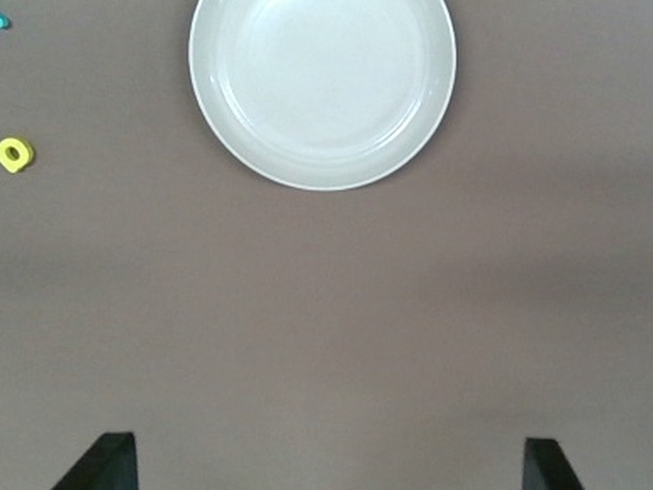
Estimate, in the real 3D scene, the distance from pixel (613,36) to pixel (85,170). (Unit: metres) 0.437 metres
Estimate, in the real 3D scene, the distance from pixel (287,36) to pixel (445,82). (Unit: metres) 0.126 metres
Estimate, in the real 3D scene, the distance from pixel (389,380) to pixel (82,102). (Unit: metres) 0.353 metres
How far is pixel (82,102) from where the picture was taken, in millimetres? 528 millimetres
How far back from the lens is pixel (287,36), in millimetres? 499 millimetres
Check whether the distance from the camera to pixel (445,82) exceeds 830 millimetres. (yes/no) No
